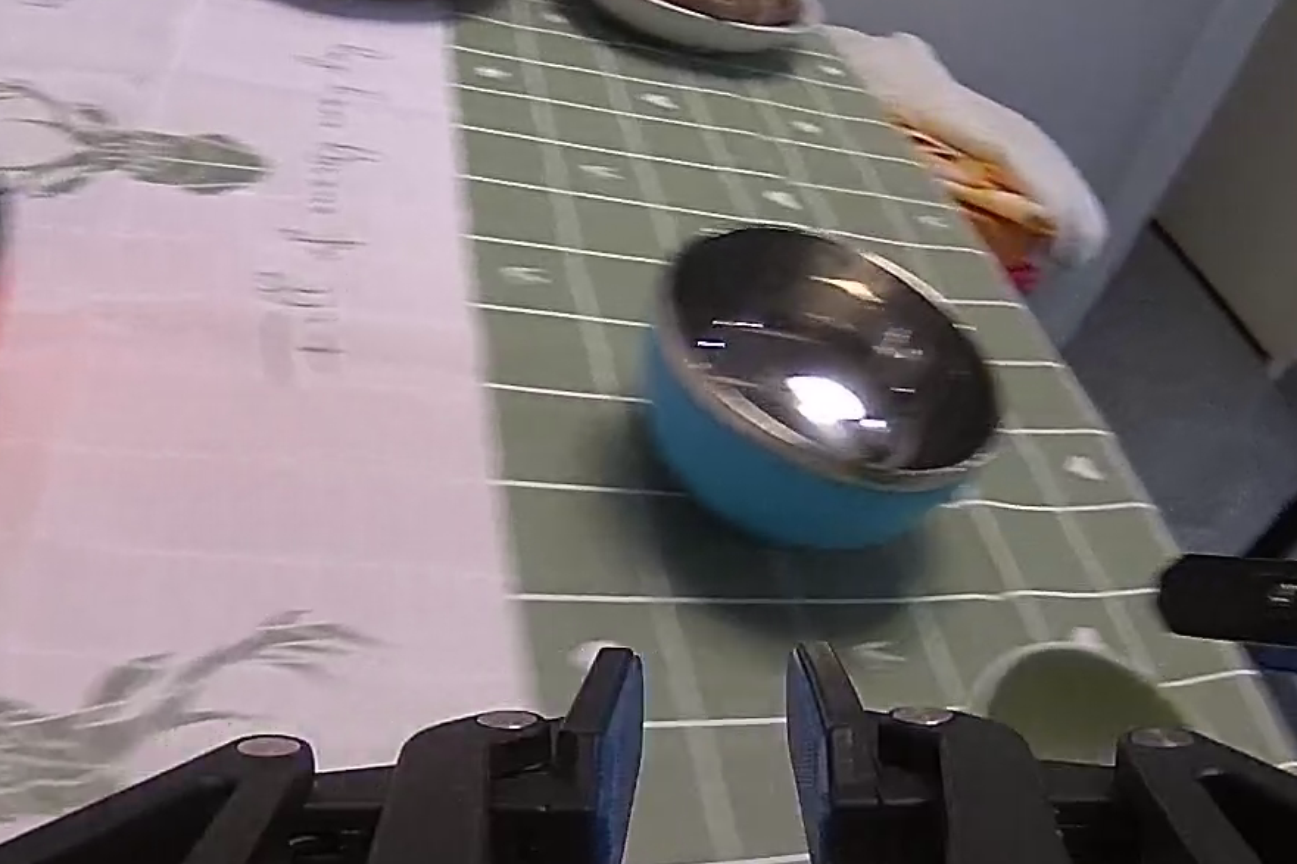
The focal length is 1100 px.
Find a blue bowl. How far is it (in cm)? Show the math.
Location: (825, 401)
Endpoints: (652, 325), (977, 467)
Size in pixels = √((977 - 652)² + (467 - 325)²) = 355 px
Physical size ≈ 11.9 cm
Depth = focal length × physical size / size in pixels = 1100 × 11.9 / 355 = 36.9 cm
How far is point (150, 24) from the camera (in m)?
0.507
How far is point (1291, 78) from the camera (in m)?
2.495
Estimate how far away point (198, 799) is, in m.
0.083
